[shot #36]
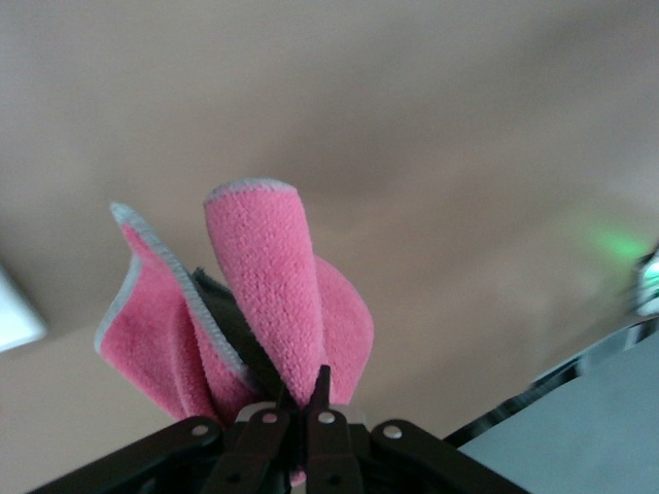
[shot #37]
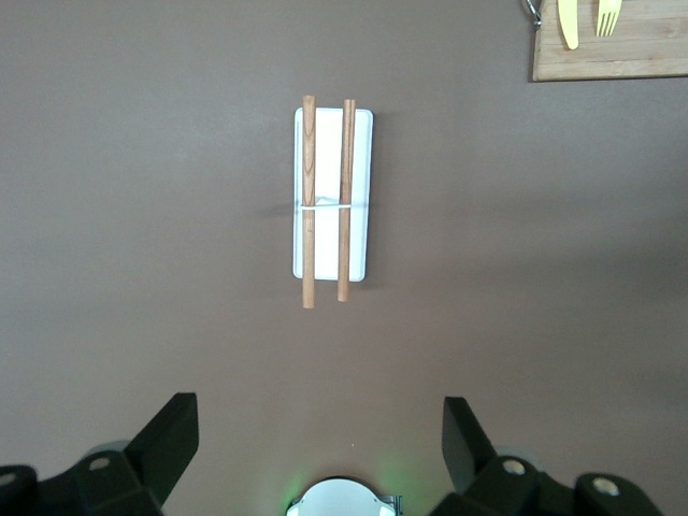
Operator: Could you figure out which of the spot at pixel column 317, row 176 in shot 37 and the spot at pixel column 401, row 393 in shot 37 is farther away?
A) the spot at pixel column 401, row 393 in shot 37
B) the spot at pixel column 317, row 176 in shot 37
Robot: A) the spot at pixel column 401, row 393 in shot 37
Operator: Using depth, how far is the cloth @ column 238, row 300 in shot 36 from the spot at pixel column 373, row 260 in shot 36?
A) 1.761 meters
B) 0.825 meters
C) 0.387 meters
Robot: C) 0.387 meters
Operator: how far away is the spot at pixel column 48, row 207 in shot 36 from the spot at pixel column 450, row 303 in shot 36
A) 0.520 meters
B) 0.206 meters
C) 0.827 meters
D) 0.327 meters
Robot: A) 0.520 meters
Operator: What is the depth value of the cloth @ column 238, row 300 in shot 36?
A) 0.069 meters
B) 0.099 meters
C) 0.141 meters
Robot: C) 0.141 meters
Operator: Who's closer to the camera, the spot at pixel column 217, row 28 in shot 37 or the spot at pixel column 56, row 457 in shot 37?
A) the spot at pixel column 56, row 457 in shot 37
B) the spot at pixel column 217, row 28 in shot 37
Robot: B) the spot at pixel column 217, row 28 in shot 37
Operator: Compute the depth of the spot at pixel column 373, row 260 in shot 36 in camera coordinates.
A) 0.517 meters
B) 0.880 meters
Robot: A) 0.517 meters
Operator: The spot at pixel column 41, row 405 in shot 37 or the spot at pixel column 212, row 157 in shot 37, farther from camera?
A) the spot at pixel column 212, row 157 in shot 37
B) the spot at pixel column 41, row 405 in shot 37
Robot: B) the spot at pixel column 41, row 405 in shot 37
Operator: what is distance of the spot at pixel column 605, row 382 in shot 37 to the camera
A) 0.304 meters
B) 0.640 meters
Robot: B) 0.640 meters
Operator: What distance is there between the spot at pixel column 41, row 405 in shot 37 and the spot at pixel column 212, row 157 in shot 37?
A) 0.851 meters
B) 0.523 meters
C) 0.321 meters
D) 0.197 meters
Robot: B) 0.523 meters
